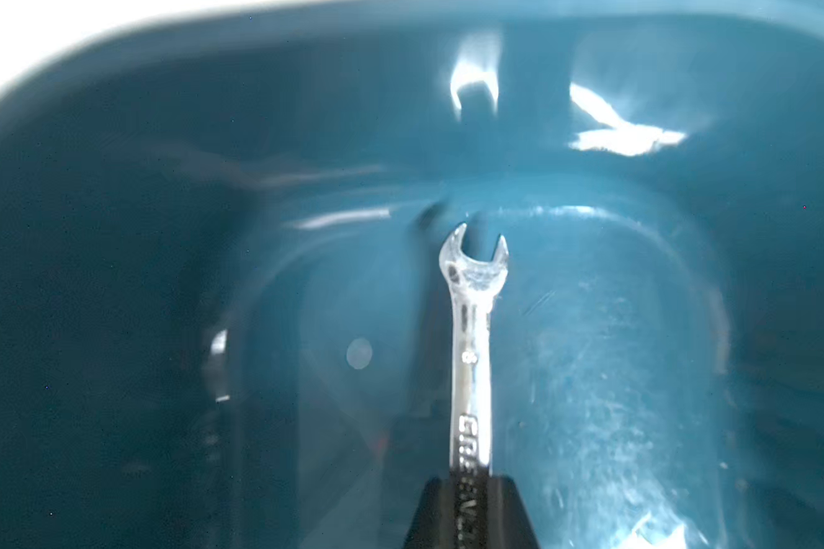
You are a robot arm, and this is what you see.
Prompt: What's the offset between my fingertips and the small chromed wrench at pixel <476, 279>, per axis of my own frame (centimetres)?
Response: right: 0.1 centimetres; up: 3.7 centimetres; forward: 2.9 centimetres

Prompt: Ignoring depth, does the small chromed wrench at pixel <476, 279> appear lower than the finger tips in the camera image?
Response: no

